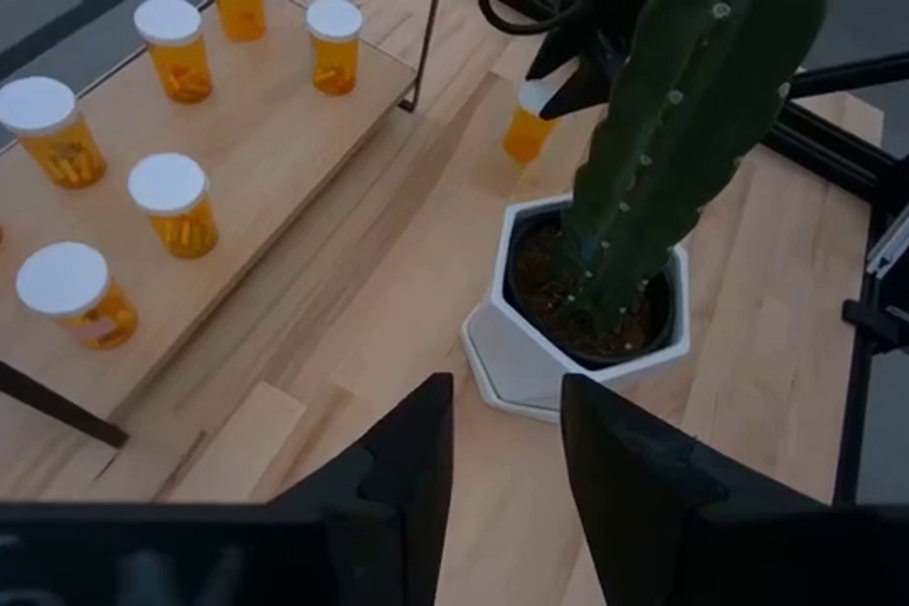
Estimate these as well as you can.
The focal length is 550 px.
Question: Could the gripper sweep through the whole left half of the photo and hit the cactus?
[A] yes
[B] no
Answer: [B]

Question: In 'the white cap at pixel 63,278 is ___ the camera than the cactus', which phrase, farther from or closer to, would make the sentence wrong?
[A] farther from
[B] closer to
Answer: [B]

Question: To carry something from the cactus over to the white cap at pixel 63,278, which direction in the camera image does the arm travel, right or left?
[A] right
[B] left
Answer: [B]

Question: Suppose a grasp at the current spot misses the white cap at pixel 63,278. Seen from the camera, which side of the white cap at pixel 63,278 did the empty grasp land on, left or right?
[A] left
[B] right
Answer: [B]

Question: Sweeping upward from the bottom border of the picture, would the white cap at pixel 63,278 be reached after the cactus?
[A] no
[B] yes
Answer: [A]

